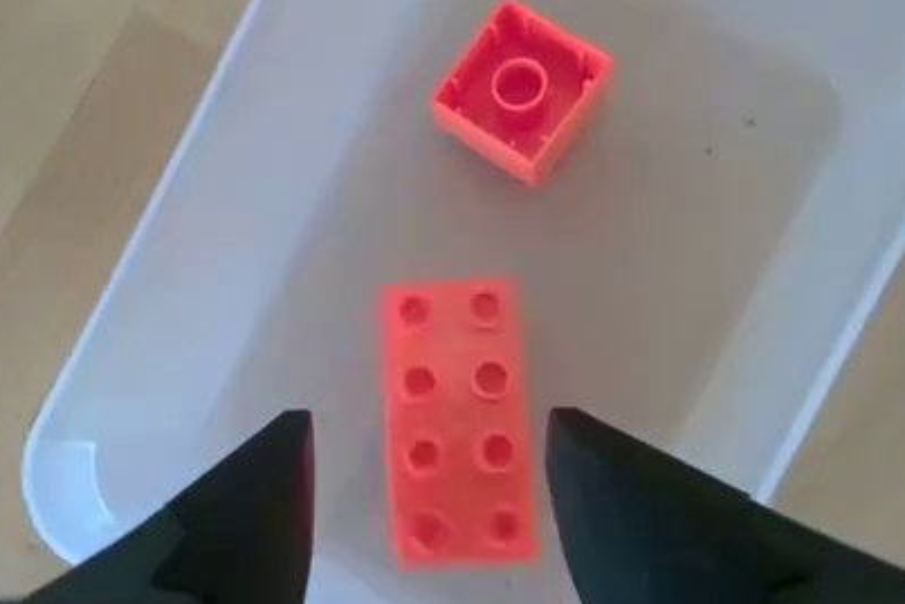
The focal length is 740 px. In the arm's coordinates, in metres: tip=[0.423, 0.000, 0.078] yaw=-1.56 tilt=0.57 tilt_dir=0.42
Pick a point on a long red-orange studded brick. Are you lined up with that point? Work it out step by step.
Long red-orange studded brick: at (454, 425)
Going straight down, the gripper lands at: (474, 452)
Gap right in the picture ≈ -0.005 m
Gap up in the picture ≈ 0.006 m
Picture right, in the arm's axes = (cos(yaw), sin(yaw)) = (cos(-1.56), sin(-1.56)) = (0.011, -1.000)
Picture up, in the arm's axes = (-sin(yaw), cos(yaw)) = (1.000, 0.011)
Move = gap right * picture right + gap up * picture up = -0.005 * (0.011, -1.000) + 0.006 * (1.000, 0.011) = (0.006, 0.005) m
Goal = tip + move = (0.423, 0.000) + (0.006, 0.005) = (0.429, 0.005) m
Length of the move = sqrt(0.006^2 + 0.005^2) = 0.008 m
Lined up (within 0.02 m)? 0.008 < 0.02, so yes
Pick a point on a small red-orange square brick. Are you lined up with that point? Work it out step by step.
Small red-orange square brick: at (522, 90)
Going straight down, the gripper lands at: (474, 452)
Gap right in the picture ≈ 0.013 m
Gap up in the picture ≈ 0.090 m
Picture right, in the arm's axes = (cos(yaw), sin(yaw)) = (cos(-1.56), sin(-1.56)) = (0.011, -1.000)
Picture up, in the arm's axes = (-sin(yaw), cos(yaw)) = (1.000, 0.011)
Move = gap right * picture right + gap up * picture up = 0.013 * (0.011, -1.000) + 0.090 * (1.000, 0.011) = (0.090, -0.012) m
Goal = tip + move = (0.423, 0.000) + (0.090, -0.012) = (0.513, -0.012) m
Length of the move = sqrt(0.090^2 + (-0.012)^2) = 0.091 m
Lined up (within 0.02 m)? 0.091 >= 0.02, so no
